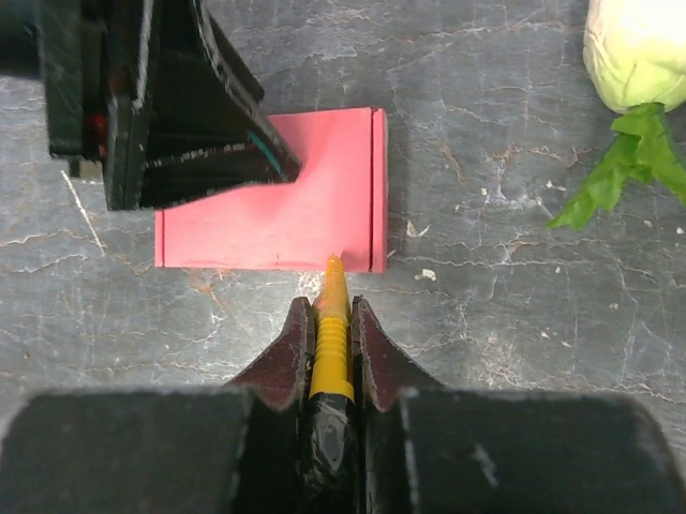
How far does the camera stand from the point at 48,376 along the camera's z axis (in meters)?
0.286

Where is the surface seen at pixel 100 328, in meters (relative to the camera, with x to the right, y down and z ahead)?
(-0.160, 0.047, 0.275)

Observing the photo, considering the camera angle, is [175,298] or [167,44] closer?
[167,44]

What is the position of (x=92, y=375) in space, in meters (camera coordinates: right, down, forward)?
(-0.165, 0.078, 0.276)

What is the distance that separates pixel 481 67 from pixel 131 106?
0.172 m

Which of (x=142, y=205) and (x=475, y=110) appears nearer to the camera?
(x=142, y=205)

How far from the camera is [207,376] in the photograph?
254mm

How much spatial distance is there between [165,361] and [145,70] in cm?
19.2

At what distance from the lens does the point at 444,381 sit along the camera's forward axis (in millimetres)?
220

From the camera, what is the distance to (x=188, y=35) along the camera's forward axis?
5.09 inches

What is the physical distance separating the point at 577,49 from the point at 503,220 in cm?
9.1

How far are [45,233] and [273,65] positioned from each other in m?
0.196

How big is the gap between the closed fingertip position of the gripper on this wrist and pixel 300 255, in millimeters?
69

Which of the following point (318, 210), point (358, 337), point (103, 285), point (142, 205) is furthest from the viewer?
point (103, 285)

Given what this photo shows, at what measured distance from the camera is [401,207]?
8.90 inches

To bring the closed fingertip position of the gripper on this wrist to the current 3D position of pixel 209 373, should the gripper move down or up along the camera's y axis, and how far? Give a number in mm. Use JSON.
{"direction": "down", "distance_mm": 52}

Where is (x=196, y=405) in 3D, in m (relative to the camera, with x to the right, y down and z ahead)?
(-0.012, 0.012, 0.034)

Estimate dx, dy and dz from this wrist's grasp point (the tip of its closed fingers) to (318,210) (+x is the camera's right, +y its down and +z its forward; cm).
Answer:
(-0.9, -4.2, 6.1)

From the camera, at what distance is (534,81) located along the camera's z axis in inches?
8.27

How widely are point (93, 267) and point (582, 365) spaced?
29.6 cm

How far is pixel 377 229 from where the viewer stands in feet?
0.669

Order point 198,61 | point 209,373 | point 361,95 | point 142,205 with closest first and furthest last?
1. point 198,61
2. point 142,205
3. point 361,95
4. point 209,373

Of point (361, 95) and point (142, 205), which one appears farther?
point (361, 95)

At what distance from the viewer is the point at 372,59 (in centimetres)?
23.1

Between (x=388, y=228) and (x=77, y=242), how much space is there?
211 mm

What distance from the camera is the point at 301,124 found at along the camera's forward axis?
0.696 feet

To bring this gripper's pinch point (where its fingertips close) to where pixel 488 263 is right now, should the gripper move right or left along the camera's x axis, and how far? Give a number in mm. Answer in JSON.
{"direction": "right", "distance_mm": 78}
